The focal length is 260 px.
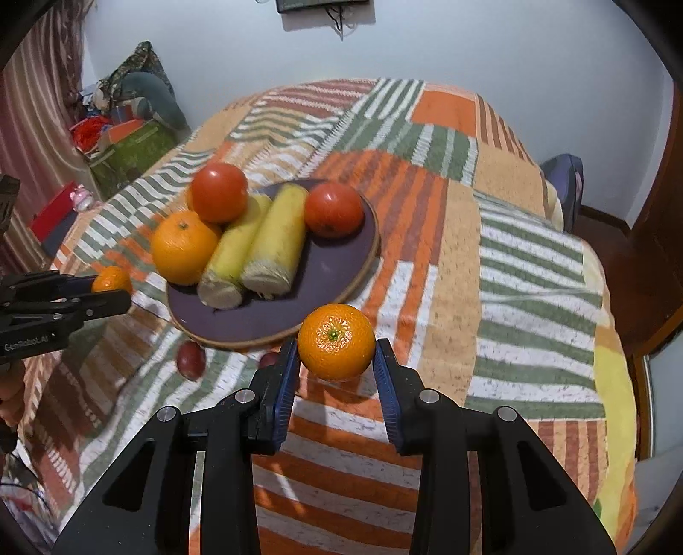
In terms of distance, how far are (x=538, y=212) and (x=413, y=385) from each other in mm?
344

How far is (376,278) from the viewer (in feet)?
0.615

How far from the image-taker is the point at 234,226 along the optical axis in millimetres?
201

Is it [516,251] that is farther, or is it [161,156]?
[161,156]

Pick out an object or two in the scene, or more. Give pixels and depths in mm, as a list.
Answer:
- cloth (512,265): 185 mm

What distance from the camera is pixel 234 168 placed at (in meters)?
0.184

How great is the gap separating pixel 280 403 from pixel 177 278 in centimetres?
16.4

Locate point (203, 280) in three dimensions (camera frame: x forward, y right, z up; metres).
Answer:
(0.169, -0.091, 0.002)

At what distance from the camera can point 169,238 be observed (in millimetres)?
182

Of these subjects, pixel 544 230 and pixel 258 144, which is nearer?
pixel 544 230

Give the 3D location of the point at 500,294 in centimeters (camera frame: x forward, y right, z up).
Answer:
(16.8, 12.4, -0.9)

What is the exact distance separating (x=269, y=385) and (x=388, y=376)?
0.042 m

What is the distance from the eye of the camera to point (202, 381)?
150 millimetres

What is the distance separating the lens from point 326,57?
0.875 m

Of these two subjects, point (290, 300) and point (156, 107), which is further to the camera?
point (156, 107)

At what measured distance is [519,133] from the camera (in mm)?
912

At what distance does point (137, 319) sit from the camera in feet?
0.630

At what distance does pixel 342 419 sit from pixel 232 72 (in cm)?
151.4
